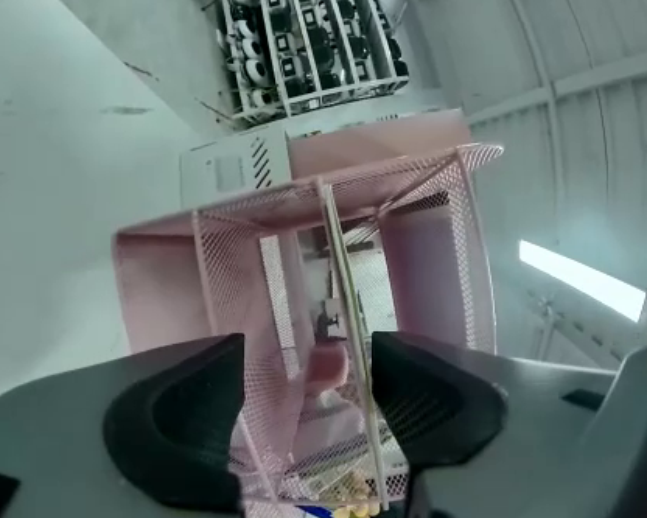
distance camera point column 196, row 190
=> approx. 0.22m
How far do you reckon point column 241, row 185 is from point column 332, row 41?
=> approx. 3.35m
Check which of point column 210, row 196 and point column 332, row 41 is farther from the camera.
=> point column 332, row 41
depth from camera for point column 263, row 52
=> approx. 2.12m
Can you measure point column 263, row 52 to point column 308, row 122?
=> approx. 1.07m
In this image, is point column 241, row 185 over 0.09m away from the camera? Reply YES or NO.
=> YES
